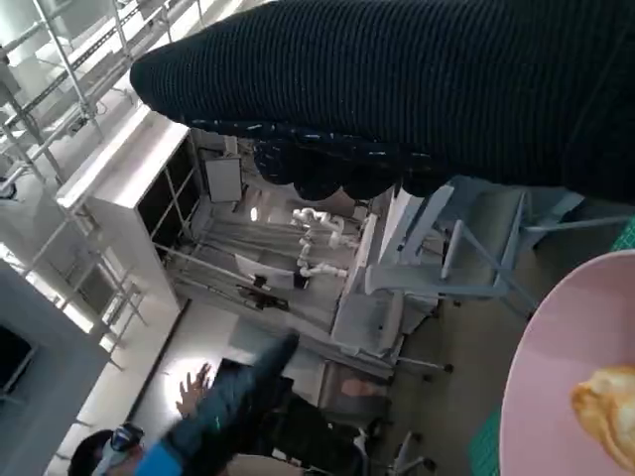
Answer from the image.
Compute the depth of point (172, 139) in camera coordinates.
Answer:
Roughly 351 centimeters
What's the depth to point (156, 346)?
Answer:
Roughly 420 centimeters
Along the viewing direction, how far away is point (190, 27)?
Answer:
Roughly 378 centimeters
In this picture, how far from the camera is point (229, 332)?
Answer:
Roughly 433 centimeters
